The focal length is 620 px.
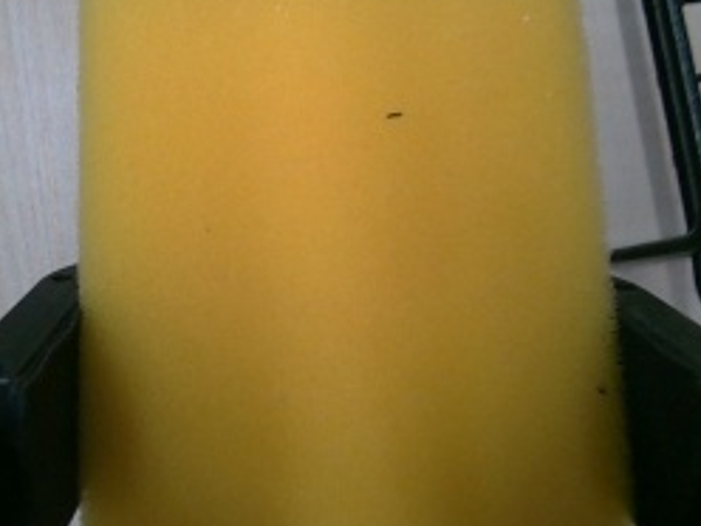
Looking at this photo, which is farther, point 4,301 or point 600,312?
point 4,301

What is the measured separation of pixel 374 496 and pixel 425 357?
0.02 metres

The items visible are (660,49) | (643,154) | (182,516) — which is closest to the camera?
(182,516)

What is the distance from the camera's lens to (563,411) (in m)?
0.07

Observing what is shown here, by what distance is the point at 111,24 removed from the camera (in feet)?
0.22

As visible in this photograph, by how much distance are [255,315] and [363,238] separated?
14 mm

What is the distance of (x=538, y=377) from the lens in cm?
7.0

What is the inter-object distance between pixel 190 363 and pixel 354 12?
0.04 metres

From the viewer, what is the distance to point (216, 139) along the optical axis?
0.07m

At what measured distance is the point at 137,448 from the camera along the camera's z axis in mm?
65

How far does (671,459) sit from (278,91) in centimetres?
5.6

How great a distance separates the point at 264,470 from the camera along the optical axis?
0.215 ft

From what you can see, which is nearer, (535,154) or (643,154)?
(535,154)

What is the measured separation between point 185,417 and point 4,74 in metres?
0.14

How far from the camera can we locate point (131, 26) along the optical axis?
6.8 cm

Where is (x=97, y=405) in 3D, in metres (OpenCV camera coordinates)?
(-0.028, 0.016, 0.066)

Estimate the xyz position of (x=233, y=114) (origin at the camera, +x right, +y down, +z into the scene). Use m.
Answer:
(-0.013, -0.017, 0.067)

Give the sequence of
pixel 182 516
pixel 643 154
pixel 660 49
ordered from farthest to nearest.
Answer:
1. pixel 643 154
2. pixel 660 49
3. pixel 182 516

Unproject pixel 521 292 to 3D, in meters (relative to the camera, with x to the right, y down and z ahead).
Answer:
(0.018, 0.003, 0.070)

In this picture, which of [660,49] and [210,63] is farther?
[660,49]

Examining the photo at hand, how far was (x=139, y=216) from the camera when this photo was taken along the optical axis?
0.07 metres

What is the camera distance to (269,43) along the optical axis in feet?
0.23
